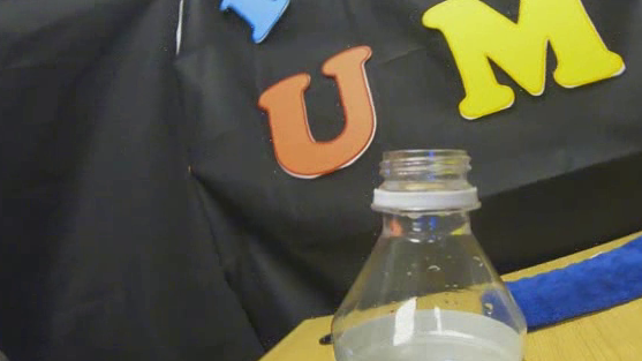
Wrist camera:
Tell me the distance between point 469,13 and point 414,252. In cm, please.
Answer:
Roughly 71.0 cm.
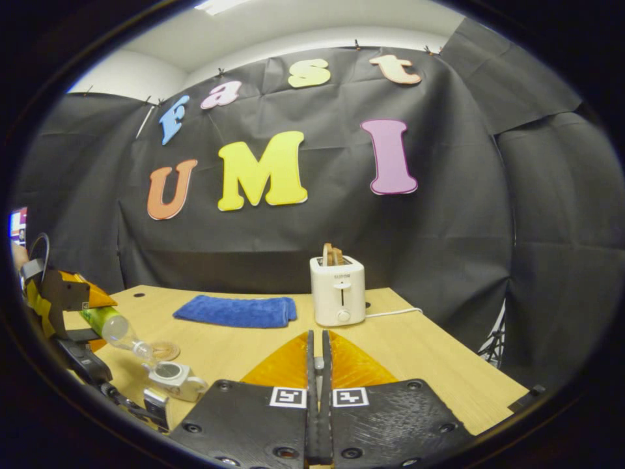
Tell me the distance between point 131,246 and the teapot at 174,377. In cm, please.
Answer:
Roughly 110.0 cm.
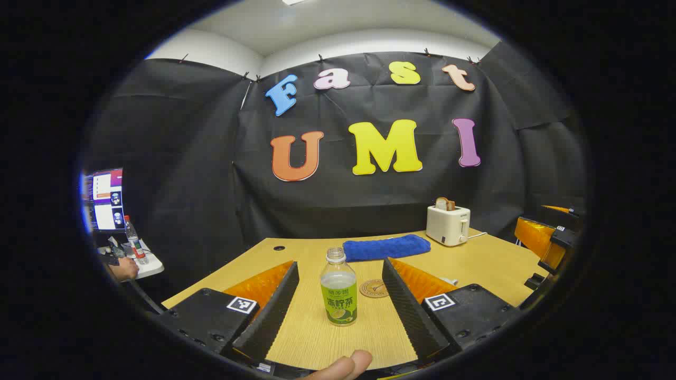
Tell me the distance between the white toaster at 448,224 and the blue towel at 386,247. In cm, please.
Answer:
Roughly 25.2 cm.
